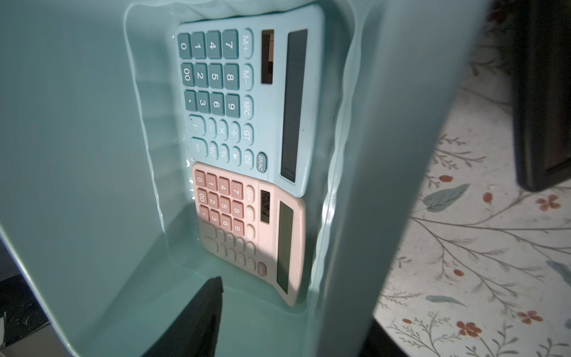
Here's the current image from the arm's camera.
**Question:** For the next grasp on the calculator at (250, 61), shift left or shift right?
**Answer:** left

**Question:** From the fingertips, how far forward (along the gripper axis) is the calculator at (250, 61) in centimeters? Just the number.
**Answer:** 11.1

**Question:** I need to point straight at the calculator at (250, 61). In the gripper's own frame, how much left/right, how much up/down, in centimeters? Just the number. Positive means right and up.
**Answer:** [-2.1, 9.2]

